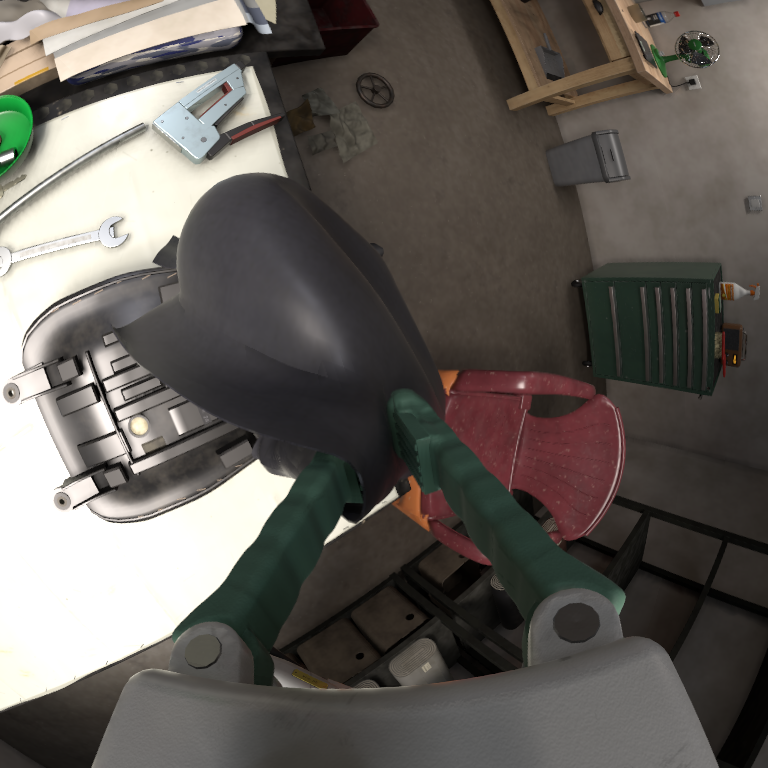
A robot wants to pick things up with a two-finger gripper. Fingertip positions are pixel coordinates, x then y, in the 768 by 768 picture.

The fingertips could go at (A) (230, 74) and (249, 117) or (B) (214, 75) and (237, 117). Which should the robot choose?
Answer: B

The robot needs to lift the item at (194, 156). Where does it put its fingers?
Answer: [[195, 84], [241, 115]]

